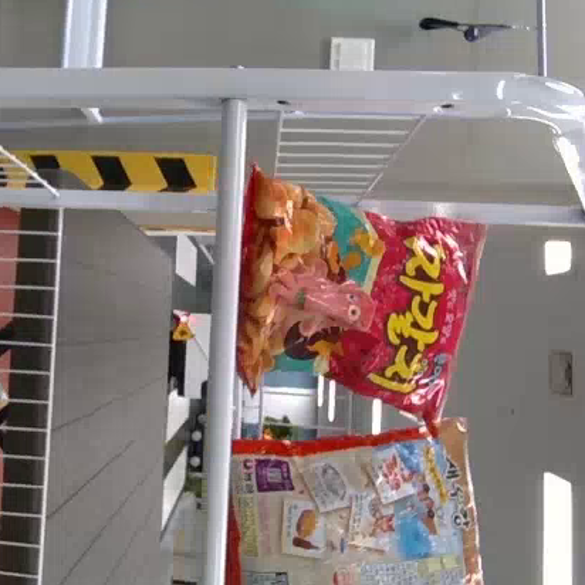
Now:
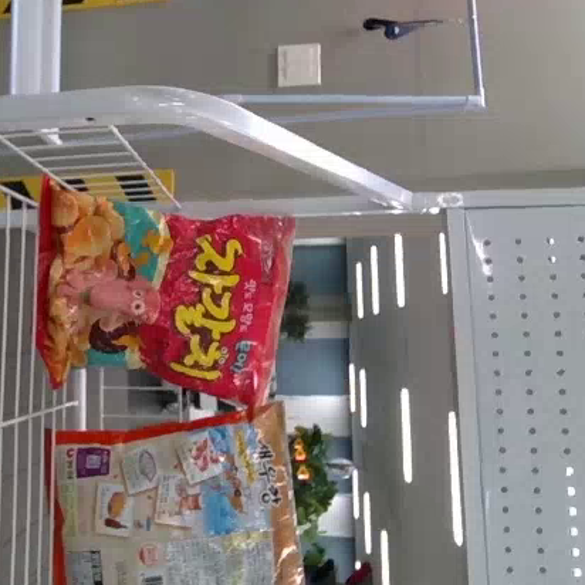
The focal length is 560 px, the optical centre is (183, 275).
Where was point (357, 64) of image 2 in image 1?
[402, 65]
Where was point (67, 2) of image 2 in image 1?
out of view
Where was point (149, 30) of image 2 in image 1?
[194, 8]
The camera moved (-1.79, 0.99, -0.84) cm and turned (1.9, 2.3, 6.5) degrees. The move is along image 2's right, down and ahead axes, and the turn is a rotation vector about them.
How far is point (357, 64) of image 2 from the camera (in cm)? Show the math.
In image 1: (402, 65)
Lens distortion: small
With the camera's turn undone = (402, 65) rotated by (-1.9, -2.3, -6.5) degrees = (351, 67)
Shift in x = 351 - 357 = -6 px, too small to triangulate
Estimated depth ≈ 154.7 cm
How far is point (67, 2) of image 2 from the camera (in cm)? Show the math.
In image 1: out of view, so can't triangulate
Estimated depth ≈ 173.6 cm
